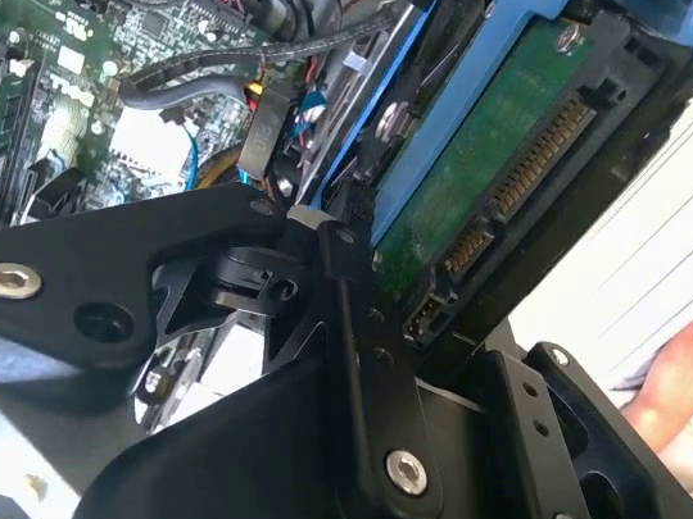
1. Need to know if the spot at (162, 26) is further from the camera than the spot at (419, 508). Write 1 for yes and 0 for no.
1
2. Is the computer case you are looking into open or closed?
Open
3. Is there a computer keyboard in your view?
No, there is no keyboard in view.
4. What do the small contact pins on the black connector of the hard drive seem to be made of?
Gold-coloured metal
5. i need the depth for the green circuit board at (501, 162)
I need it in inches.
4 in
